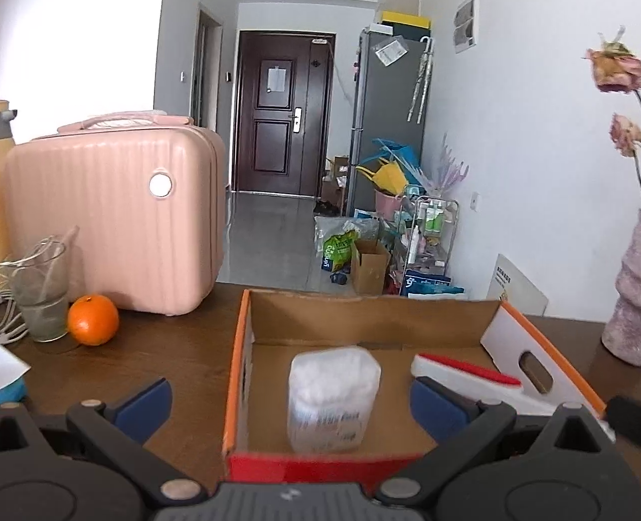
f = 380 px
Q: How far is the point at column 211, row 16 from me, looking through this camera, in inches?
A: ~123 inches.
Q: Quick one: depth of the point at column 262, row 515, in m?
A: ~0.05 meters.
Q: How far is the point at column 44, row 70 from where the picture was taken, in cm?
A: ~216 centimeters.
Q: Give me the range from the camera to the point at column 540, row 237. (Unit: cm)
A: ~118 centimeters.
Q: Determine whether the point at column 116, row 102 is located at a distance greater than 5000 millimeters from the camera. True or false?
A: False.
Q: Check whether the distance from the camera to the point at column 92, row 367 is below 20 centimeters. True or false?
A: False.
